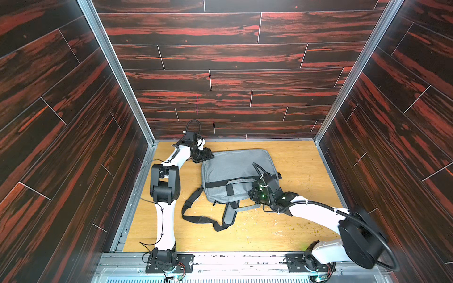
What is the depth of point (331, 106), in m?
1.046
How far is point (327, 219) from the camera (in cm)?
49.2
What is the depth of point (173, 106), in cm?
103.3
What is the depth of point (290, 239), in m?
0.818
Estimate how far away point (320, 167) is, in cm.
107.7
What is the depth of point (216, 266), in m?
0.755
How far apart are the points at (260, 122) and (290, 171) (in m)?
0.367
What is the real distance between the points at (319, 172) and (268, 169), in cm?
34.5
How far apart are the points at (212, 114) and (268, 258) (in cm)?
82.3
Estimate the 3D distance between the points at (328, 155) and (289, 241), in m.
0.637
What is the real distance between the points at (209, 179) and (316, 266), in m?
0.607
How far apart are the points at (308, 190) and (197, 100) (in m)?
0.811
